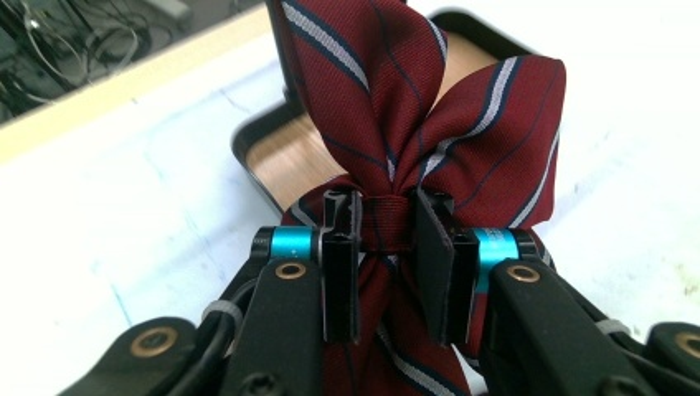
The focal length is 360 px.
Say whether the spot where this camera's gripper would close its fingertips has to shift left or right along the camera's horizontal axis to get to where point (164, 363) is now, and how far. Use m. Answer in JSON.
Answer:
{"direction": "left", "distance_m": 0.037}

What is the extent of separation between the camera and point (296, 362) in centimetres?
4.9

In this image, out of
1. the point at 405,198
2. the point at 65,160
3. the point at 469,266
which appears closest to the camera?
the point at 469,266

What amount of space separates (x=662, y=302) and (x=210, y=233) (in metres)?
0.254

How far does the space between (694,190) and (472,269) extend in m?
0.234

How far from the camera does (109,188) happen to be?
23.7 centimetres

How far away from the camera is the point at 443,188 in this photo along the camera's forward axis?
9.9cm

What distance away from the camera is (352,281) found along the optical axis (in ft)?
0.260

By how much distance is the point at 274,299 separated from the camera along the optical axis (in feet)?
0.204

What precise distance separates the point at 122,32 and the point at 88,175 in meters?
1.425

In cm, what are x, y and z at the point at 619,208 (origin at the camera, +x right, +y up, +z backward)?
(16.3, -0.6, -21.5)

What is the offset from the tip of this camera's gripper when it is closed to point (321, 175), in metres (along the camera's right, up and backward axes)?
(-0.028, 0.021, -0.112)

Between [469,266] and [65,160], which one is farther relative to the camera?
[65,160]

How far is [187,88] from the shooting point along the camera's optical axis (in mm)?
280

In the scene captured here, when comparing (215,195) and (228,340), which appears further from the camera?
(215,195)

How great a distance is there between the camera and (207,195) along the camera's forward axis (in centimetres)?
23.2

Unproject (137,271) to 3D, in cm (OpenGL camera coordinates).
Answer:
(-12.4, -4.3, -20.8)

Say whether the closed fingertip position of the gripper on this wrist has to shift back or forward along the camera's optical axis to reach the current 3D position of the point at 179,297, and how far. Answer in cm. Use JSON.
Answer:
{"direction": "forward", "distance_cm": 8.6}

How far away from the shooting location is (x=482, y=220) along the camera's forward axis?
0.099 metres

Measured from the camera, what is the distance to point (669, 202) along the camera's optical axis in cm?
21.5

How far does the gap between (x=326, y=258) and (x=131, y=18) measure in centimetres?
171.1

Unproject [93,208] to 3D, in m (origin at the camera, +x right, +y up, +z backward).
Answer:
(-0.166, -0.007, -0.230)

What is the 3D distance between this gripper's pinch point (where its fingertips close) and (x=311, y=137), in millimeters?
139

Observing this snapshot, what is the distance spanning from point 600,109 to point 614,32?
0.302 ft

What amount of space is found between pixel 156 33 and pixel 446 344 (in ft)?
5.262

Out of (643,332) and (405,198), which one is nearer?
(405,198)

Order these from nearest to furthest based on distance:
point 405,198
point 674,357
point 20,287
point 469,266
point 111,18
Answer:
point 674,357
point 469,266
point 405,198
point 20,287
point 111,18
